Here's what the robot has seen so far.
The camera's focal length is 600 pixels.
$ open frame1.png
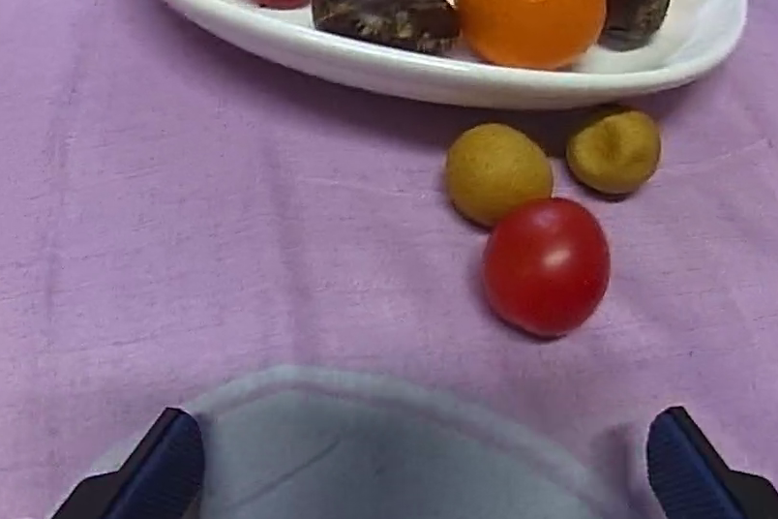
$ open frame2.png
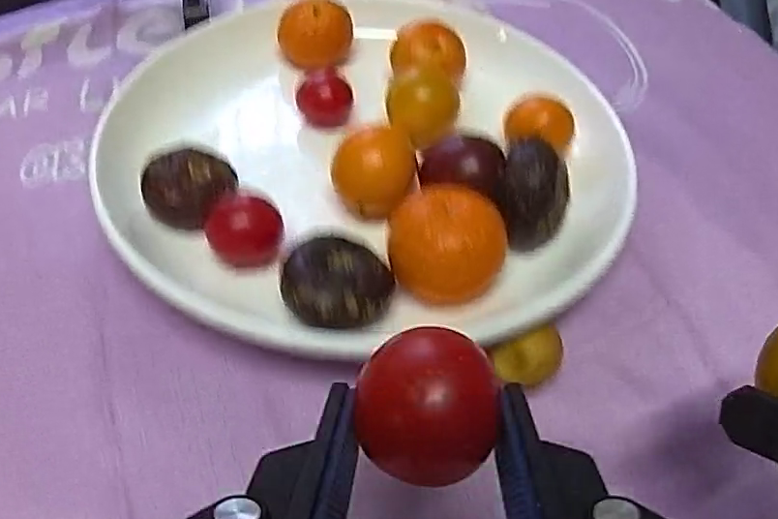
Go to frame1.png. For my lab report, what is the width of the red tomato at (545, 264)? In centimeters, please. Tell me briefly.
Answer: Maybe 2.9cm.
